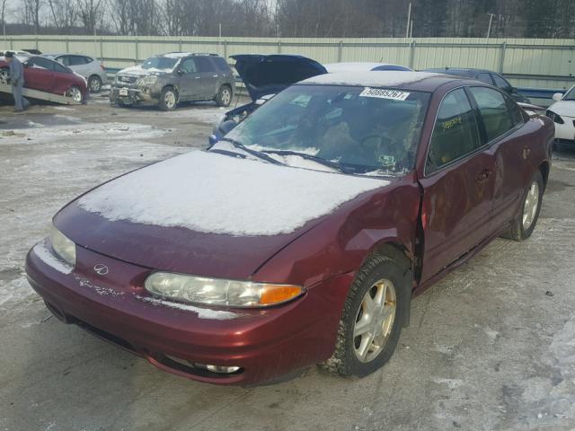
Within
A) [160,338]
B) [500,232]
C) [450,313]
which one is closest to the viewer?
[160,338]

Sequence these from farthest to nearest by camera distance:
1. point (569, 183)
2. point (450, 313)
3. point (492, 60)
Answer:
1. point (492, 60)
2. point (569, 183)
3. point (450, 313)

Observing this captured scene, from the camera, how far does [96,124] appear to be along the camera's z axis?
13.8 metres

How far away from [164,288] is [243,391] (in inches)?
31.3

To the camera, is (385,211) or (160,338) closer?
(160,338)

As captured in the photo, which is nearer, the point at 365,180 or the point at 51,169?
the point at 365,180

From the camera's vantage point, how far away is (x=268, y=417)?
8.92 feet

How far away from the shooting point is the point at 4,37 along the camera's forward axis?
3616 cm

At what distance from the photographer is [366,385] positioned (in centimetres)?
299

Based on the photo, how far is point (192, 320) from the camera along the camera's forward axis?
2.40 metres

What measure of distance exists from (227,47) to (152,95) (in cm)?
1157

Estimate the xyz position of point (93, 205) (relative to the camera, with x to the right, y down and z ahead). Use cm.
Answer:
(-109, -6, 318)

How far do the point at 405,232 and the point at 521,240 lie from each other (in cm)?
269

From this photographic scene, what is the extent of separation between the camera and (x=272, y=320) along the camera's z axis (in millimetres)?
2414

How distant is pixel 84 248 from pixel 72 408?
30.8 inches

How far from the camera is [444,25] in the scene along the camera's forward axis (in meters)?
49.6

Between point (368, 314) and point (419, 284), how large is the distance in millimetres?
584

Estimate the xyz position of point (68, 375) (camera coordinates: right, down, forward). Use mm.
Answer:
(-1177, 863, 3029)

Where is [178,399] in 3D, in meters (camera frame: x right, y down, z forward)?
(-0.55, 0.93, 2.86)

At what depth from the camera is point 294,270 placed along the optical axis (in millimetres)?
2500

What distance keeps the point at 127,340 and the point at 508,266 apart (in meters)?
3.40

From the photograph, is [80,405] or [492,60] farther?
[492,60]

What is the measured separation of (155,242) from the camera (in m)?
2.66
